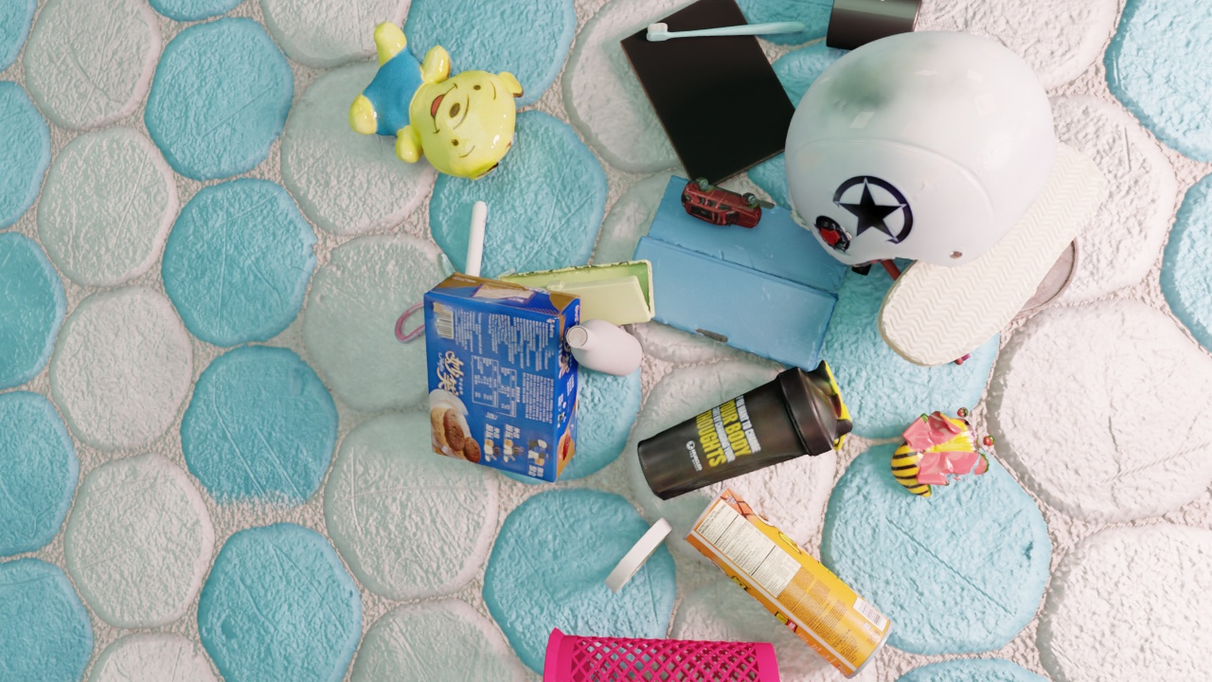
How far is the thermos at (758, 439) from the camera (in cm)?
92.7
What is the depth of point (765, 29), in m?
0.989
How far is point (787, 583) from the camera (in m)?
0.871
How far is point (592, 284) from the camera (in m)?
0.941
